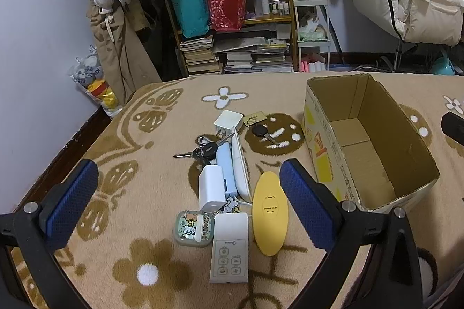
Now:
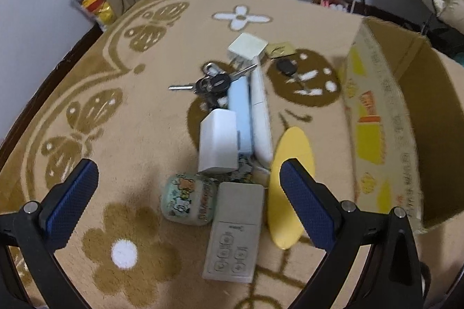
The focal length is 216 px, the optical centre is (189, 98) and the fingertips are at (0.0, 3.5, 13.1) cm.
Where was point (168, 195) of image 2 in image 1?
[178, 225]
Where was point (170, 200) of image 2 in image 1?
[180, 228]
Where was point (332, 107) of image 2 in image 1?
[297, 152]
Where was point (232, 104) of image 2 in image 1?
[218, 161]
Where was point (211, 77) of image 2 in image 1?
[203, 146]
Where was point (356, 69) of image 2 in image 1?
[309, 119]
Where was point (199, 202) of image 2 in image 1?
[201, 228]
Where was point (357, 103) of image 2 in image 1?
[313, 143]
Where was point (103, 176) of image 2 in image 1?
[129, 221]
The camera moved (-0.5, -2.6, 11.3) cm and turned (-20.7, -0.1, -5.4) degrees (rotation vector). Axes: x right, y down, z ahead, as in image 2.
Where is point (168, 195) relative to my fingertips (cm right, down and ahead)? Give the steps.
In image 1: (178, 225)
Lens distortion: too large to triangulate
Estimated depth: about 20.1 cm
Right of the camera: about -2.1 cm
Down from the camera: about 9.7 cm
From the fingertips = (right, down, depth) - fingertips = (-2.1, 9.7, 20.1) - (0.0, 3.5, 13.1) = (-2.1, 6.2, 7.0) cm
If I closed now, would that point be between the fingertips? no
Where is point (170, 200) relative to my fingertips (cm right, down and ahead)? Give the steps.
In image 1: (180, 228)
Lens distortion: too large to triangulate
Estimated depth: about 19.8 cm
Right of the camera: about -1.9 cm
Down from the camera: about 10.2 cm
From the fingertips = (right, down, depth) - fingertips = (-1.9, 10.2, 19.8) - (0.0, 3.5, 13.1) = (-1.9, 6.7, 6.7) cm
If I closed now, would that point be between the fingertips? no
